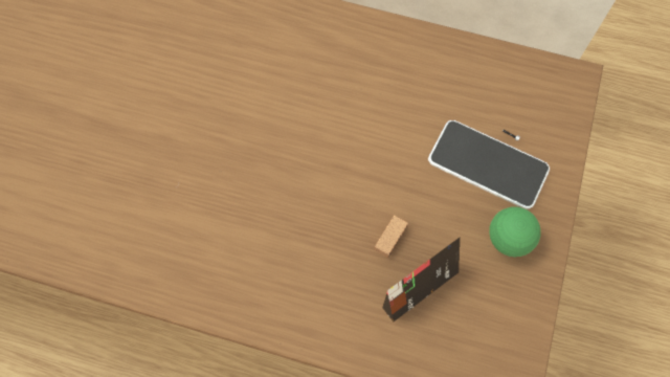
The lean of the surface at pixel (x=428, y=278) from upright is 13°.
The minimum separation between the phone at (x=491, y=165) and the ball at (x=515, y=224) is 2.3 cm.
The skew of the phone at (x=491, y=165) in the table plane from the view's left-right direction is 28°.
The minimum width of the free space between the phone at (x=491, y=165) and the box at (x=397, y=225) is 9.8 cm.
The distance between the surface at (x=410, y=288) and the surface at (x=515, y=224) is 16.1 cm.
